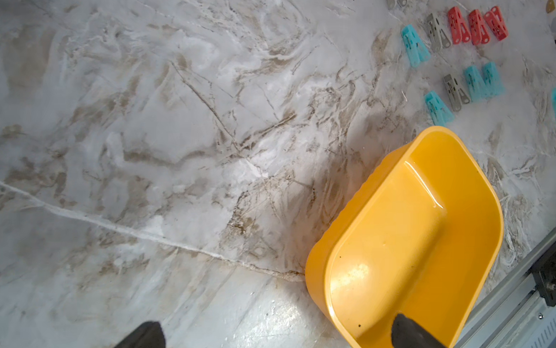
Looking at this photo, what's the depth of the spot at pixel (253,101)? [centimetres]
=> 27.2 centimetres
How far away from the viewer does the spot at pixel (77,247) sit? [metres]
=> 0.195 metres
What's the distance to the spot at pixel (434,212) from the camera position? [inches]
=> 13.2 inches
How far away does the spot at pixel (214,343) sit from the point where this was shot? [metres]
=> 0.215 metres
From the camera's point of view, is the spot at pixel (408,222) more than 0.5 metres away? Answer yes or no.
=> No
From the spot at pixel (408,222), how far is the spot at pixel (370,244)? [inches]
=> 2.7 inches
